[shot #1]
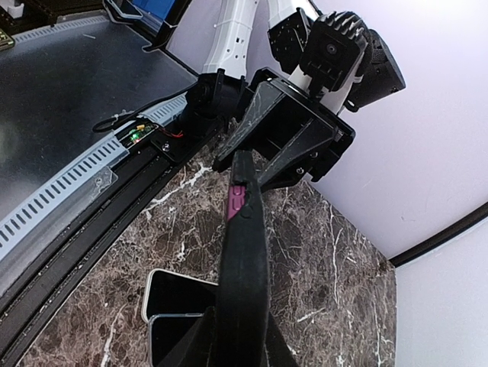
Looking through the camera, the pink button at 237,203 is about 0.09 m away.
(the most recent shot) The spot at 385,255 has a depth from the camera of 0.79 m.
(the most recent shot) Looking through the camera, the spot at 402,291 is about 0.67 m away.
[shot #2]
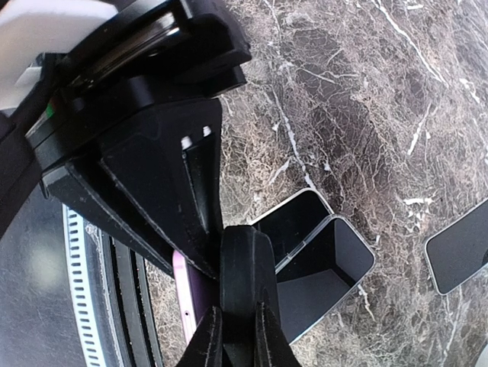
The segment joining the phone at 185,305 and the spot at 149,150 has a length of 0.06 m.
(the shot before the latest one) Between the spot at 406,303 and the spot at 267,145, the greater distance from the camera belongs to the spot at 406,303.
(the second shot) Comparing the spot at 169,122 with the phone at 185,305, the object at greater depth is the phone at 185,305.
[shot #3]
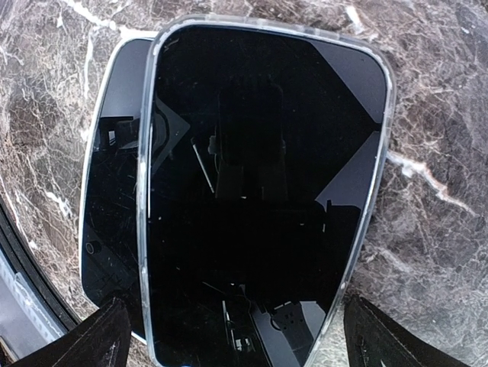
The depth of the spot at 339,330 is 0.10 m.
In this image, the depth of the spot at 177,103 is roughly 0.07 m.
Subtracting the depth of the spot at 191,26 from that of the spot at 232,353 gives 0.03 m.
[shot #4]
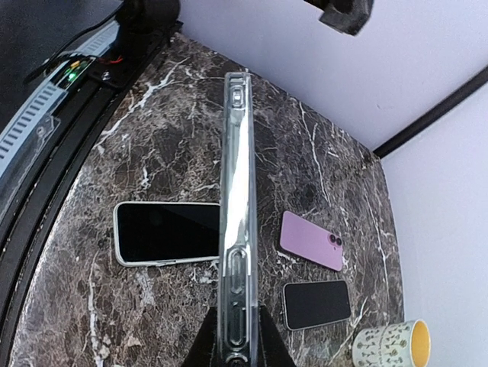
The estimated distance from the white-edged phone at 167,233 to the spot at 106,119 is 0.19 m.
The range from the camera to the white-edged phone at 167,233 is 0.30 m.
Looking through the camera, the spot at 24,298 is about 0.19 m away.
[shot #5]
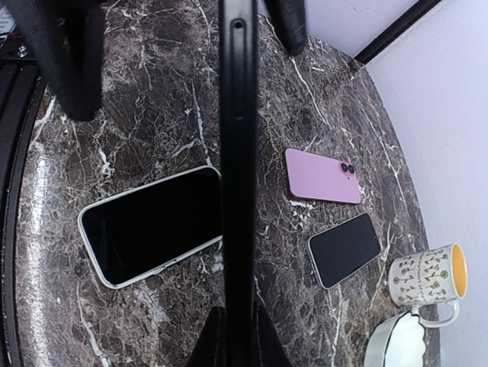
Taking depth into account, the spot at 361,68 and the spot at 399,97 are 0.13 m apart.
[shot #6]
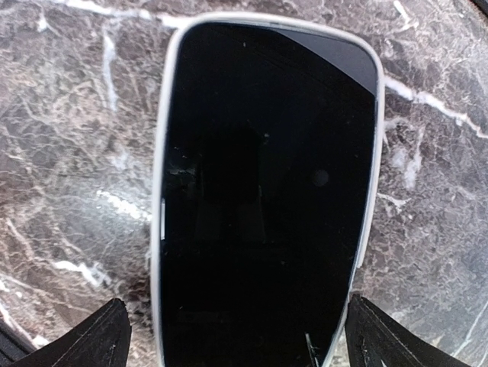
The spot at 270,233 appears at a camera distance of 0.09 m.
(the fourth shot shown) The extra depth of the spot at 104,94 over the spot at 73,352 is 0.16 m.
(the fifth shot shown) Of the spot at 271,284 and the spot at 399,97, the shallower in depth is the spot at 271,284.
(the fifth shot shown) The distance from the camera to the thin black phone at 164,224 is 0.23 m.
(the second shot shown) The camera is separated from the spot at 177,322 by 0.26 m.
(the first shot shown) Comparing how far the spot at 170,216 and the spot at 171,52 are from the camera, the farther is the spot at 171,52.
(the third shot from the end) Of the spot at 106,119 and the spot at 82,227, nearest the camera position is the spot at 82,227.
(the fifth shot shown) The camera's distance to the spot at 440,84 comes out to 0.47 m.
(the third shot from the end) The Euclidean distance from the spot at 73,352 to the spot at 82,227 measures 0.14 m.
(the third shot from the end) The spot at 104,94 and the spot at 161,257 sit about 0.26 m from each other.
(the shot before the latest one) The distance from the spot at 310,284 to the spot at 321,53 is 0.50 m.
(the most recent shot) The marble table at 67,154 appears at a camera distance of 0.09 m.
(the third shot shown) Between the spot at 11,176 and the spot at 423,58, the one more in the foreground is the spot at 423,58.
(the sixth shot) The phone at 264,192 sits 0.09 m from the camera.
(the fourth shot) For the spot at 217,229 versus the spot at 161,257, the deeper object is the spot at 217,229.
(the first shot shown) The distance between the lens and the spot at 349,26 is 0.13 m.
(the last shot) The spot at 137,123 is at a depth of 0.09 m.
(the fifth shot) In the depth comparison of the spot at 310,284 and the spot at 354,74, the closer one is the spot at 310,284.
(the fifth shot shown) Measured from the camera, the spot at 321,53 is 0.53 m away.
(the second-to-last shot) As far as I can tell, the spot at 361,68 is 0.62 m from the camera.
